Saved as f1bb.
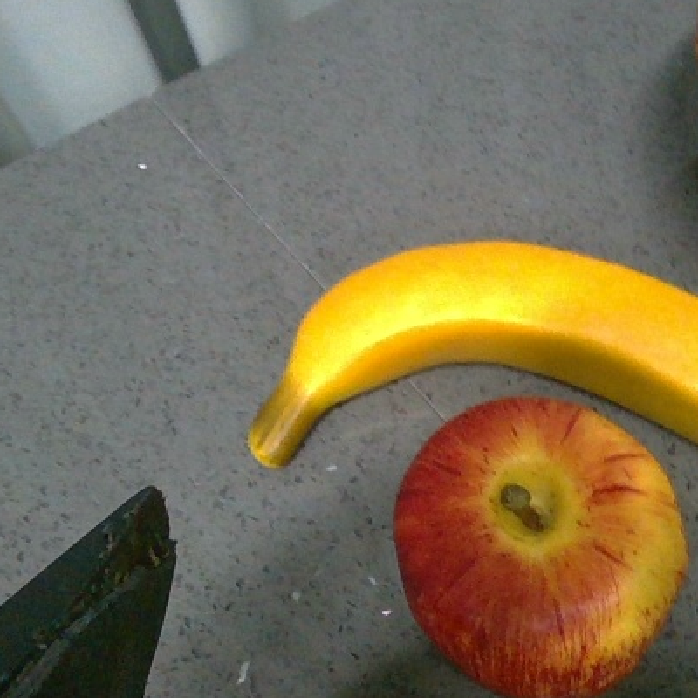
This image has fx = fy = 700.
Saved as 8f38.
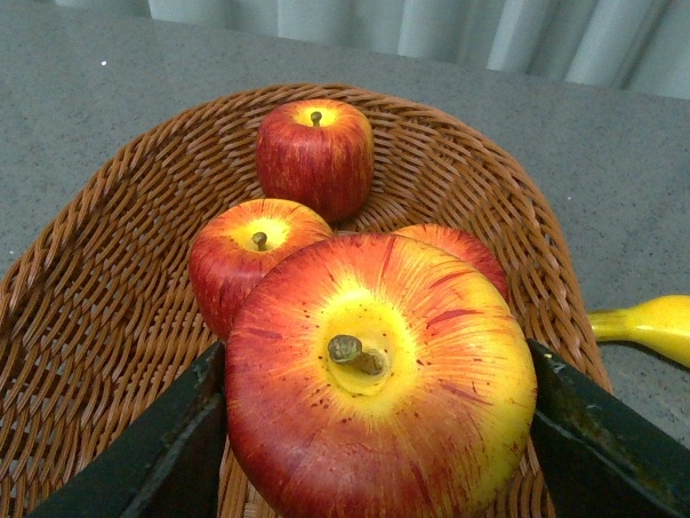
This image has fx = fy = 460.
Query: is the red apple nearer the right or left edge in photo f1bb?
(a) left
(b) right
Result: b
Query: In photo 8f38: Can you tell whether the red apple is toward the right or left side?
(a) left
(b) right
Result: a
